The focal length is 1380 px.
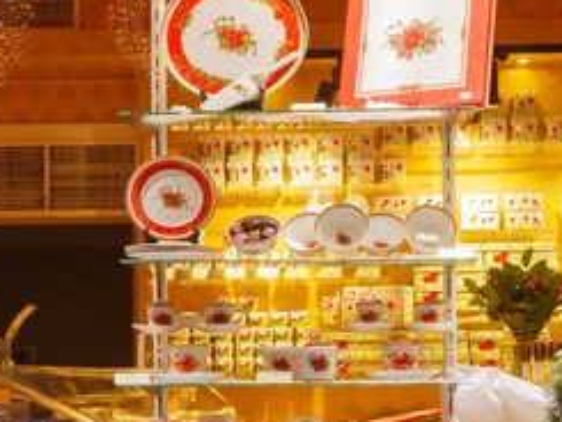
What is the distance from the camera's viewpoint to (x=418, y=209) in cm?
338

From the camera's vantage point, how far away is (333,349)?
11.0 ft

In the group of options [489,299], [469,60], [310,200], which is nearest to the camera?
[469,60]

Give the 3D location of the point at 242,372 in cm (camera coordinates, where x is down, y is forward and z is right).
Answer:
(40, 343, -10)

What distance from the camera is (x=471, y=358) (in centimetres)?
633

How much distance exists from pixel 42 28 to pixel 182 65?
3.47 meters

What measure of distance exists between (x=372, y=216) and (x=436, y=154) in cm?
340

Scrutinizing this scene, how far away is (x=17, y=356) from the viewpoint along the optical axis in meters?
5.70

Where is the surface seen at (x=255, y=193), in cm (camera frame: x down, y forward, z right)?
(-8, 664, -12)

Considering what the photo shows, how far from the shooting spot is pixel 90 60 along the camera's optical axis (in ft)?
22.3

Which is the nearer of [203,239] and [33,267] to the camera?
[203,239]

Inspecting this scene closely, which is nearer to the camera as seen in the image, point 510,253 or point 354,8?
point 354,8

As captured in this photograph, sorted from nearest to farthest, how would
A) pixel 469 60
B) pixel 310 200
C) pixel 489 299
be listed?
pixel 469 60 < pixel 489 299 < pixel 310 200

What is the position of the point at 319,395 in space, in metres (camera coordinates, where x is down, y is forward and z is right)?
(0.81, 6.05, 0.17)

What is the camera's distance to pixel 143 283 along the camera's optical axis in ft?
20.8

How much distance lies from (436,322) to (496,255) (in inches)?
139

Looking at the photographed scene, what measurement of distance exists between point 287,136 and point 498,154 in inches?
69.0

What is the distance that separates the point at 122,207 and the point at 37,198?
458 millimetres

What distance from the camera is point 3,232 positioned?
7129mm

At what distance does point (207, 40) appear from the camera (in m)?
3.51

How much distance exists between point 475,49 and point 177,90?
47.2 inches

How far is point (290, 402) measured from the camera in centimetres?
535

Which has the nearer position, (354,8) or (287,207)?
(354,8)
